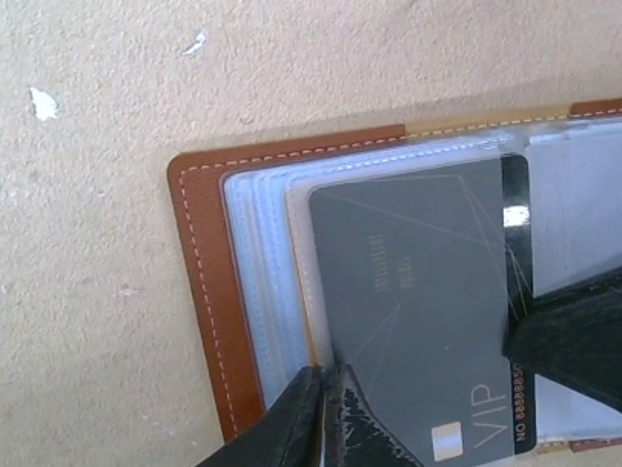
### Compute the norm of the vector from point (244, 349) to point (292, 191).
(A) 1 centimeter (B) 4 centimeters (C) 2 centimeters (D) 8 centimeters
B

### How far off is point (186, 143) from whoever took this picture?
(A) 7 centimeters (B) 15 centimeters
B

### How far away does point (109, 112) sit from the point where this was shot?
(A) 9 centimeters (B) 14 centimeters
B

